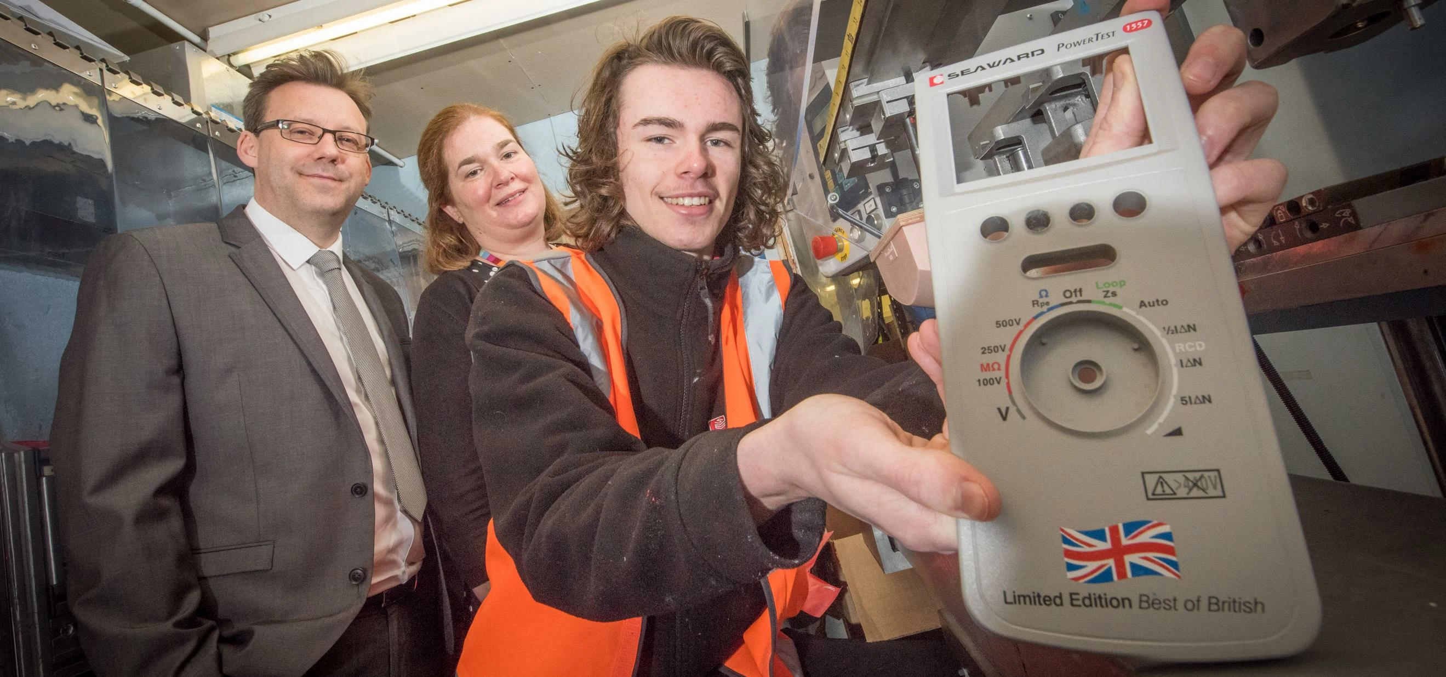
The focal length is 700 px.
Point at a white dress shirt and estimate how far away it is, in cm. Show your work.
Position in the image: (318, 306)
Opposite edges: (255, 202), (408, 578)
Size in the image = √((408 − 255)² + (578 − 202)²) = 406 px
True size ≈ 47.8 cm
Depth = focal length × true size ÷ size in the image = 700 × 47.8 ÷ 406 = 82.4 cm
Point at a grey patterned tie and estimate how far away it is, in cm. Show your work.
Position in the image: (373, 388)
Opposite edges: (324, 249), (419, 518)
Size in the image = √((419 − 324)² + (518 − 249)²) = 285 px
True size ≈ 34.1 cm
Depth = focal length × true size ÷ size in the image = 700 × 34.1 ÷ 285 = 83.8 cm
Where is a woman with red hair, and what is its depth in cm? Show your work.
Position in the image: (464, 261)
Opposite edges: (464, 621), (482, 109)
Size in the image = √((482 − 464)² + (621 − 109)²) = 512 px
True size ≈ 76.1 cm
Depth = focal length × true size ÷ size in the image = 700 × 76.1 ÷ 512 = 104.0 cm
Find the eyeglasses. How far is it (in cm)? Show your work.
Position in the image: (317, 134)
Opposite edges: (258, 125), (375, 145)
Size in the image = √((375 − 258)² + (145 − 125)²) = 119 px
True size ≈ 16.2 cm
Depth = focal length × true size ÷ size in the image = 700 × 16.2 ÷ 119 = 95.3 cm
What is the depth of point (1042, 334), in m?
0.369
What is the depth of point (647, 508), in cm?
38.1
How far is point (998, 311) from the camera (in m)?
0.370
